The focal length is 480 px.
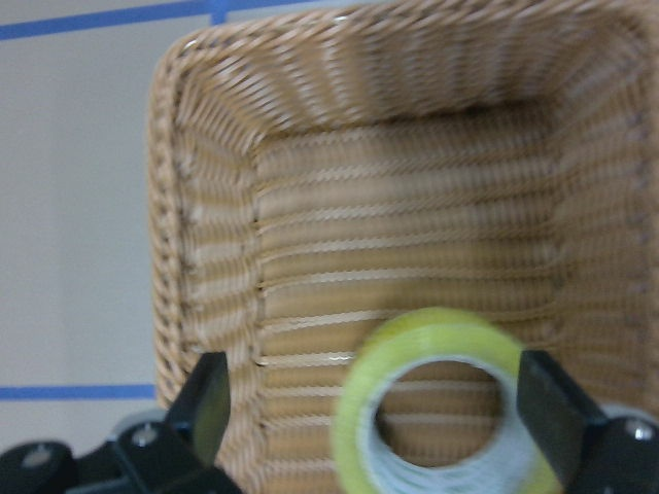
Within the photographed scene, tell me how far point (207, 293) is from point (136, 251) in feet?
0.300

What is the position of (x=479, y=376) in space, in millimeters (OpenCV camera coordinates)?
(82, 76, 279)

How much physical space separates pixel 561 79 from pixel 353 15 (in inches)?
4.71

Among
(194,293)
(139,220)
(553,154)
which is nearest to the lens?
(194,293)

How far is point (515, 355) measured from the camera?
234 millimetres

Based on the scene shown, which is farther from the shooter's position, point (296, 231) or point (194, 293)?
point (296, 231)

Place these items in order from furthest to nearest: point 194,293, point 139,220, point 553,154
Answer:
point 139,220, point 553,154, point 194,293

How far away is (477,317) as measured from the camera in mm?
264

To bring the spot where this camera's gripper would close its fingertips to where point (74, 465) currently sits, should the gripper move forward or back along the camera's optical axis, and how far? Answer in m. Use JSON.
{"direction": "back", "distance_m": 0.062}

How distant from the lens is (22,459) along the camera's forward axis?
0.091 meters

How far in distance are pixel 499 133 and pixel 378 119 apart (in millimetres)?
70

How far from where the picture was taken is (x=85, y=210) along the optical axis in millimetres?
319

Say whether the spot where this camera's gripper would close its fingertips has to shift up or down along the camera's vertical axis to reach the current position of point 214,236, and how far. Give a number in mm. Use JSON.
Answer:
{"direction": "up", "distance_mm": 44}

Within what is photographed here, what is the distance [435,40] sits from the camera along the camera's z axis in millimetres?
219

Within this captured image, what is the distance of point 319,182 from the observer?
289 mm

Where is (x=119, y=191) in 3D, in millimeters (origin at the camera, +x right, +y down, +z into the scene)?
(-143, -35, 315)

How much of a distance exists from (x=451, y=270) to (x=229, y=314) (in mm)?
130

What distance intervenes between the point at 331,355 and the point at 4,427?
238 millimetres

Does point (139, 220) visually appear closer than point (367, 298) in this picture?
No

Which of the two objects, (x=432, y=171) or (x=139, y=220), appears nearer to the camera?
(x=432, y=171)

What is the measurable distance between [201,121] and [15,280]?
7.49 inches

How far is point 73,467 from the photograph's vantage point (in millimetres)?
96

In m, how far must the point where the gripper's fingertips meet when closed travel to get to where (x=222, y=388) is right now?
0.049

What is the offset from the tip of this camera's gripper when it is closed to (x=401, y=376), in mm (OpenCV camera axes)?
(26, 39, 126)

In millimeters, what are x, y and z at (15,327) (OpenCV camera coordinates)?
(-220, 57, 328)

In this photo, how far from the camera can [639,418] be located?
0.338 feet

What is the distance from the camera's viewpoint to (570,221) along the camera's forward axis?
0.874 ft
